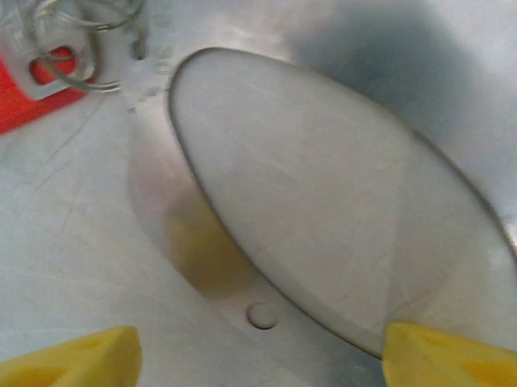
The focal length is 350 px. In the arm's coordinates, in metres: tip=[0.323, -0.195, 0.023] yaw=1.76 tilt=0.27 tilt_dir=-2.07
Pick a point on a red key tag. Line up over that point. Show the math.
Red key tag: at (11, 88)
Spot straight below the gripper: (265, 327)
Gap right in the image ≈ -0.067 m
Gap up in the image ≈ 0.067 m
Image right, in the arm's axes = (cos(yaw), sin(yaw)) = (cos(1.76), sin(1.76)) = (-0.188, 0.982)
Image up, in the arm's axes = (-sin(yaw), cos(yaw)) = (-0.982, -0.188)
Move = gap right × image right + gap up × image up = -0.067 × (-0.188, 0.982) + 0.067 × (-0.982, -0.188) = (-0.053, -0.078) m
Target = tip + move = (0.323, -0.195) + (-0.053, -0.078) = (0.270, -0.273) m
Length of the move = √((-0.053)² + (-0.078)²) = 0.094 m
Lined up before the move (within 0.02 m)? 0.094 ≥ 0.02, so no
